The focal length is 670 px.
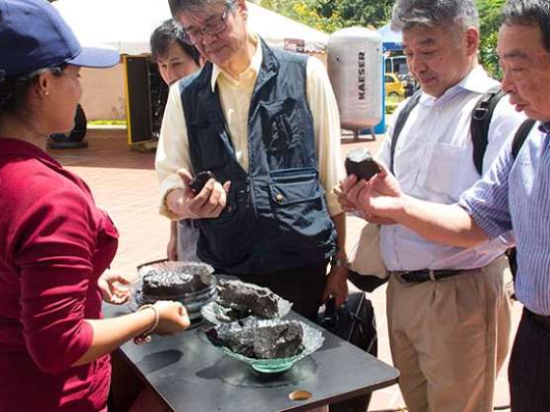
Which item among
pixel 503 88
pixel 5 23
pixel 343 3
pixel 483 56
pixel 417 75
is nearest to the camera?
pixel 5 23

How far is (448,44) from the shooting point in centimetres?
216

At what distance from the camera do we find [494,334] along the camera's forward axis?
2.31 m

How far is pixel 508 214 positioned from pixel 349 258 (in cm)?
88

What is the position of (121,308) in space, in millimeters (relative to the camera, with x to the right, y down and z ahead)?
(-495, 331, 2162)

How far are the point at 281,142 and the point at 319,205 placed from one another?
0.89 ft

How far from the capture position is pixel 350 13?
1505 inches

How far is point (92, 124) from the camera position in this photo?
781 inches

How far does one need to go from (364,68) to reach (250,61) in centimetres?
990

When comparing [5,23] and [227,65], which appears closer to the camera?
[5,23]

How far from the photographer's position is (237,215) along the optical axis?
2.35 m

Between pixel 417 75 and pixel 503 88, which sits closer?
pixel 503 88

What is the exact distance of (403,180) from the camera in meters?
2.32

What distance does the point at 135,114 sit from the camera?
12.6m

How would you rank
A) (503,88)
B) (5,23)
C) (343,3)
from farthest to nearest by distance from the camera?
(343,3) → (503,88) → (5,23)

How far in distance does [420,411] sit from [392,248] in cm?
64

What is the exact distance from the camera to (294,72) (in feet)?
8.12

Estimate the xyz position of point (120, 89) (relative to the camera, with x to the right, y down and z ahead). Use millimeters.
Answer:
(-4310, -3245, 18713)

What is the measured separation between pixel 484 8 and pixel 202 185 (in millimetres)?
24231

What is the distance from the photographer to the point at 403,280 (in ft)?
7.68

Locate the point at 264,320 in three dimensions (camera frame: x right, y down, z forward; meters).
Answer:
(-0.03, 0.32, 1.85)

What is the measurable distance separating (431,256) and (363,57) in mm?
10326
